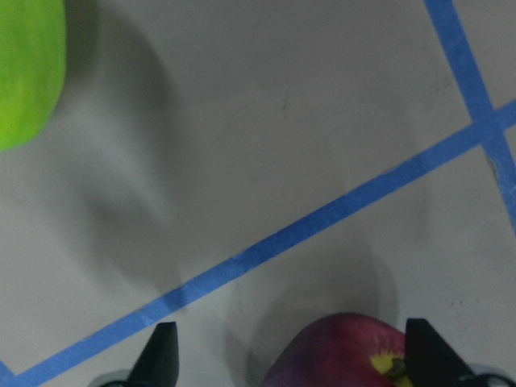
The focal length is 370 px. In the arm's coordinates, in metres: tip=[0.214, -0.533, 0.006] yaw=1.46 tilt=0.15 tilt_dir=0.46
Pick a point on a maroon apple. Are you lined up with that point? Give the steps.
Maroon apple: at (344, 350)
Going straight down, the gripper lands at: (284, 313)
Error right in the image: about 0.022 m
Error up in the image: about -0.006 m
Image right, in the arm's axes = (cos(yaw), sin(yaw)) = (cos(1.46), sin(1.46)) = (0.111, 0.994)
Image up, in the arm's axes = (-sin(yaw), cos(yaw)) = (-0.994, 0.111)
Move = error right * image right + error up * image up = 0.022 * (0.111, 0.994) + (-0.006) * (-0.994, 0.111) = (0.008, 0.021) m
New position = tip + move = (0.214, -0.533) + (0.008, 0.021) = (0.222, -0.512) m
Length of the move = sqrt(0.008^2 + 0.021^2) = 0.022 m
Lined up (within 0.02 m)? 0.022 >= 0.02, so no
